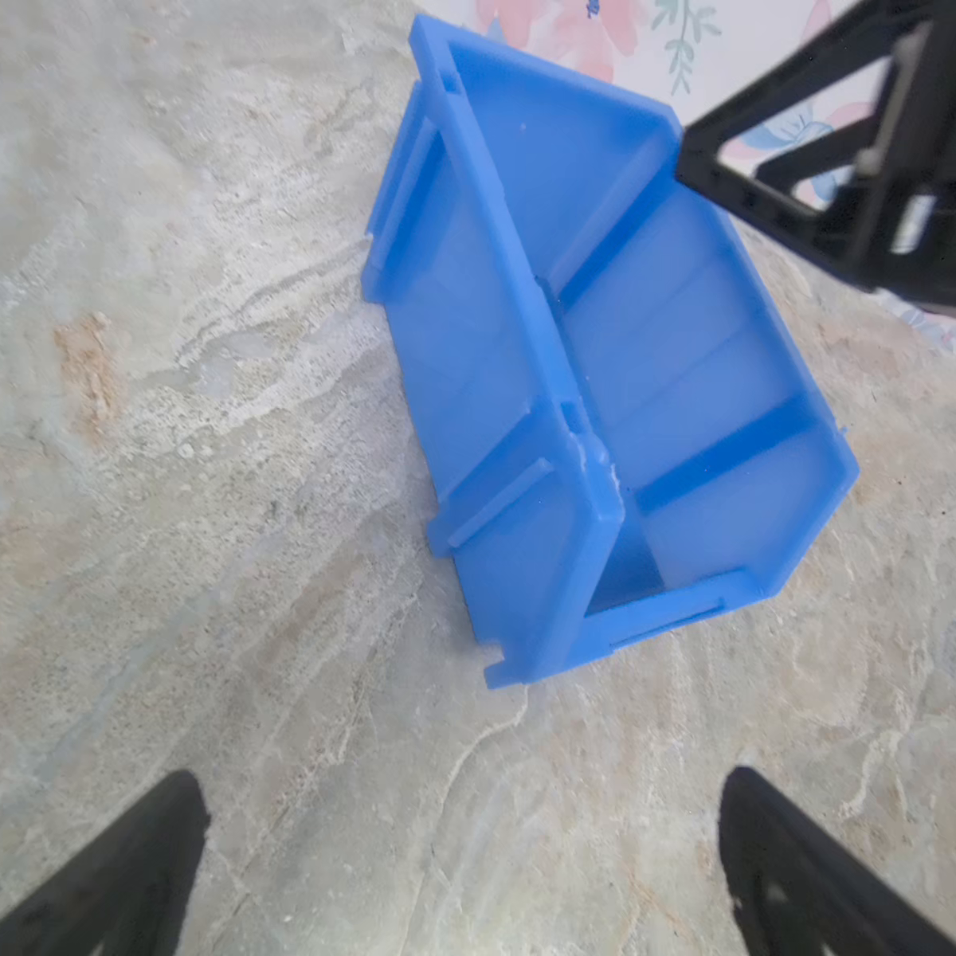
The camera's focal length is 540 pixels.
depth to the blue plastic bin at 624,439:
31.7 cm
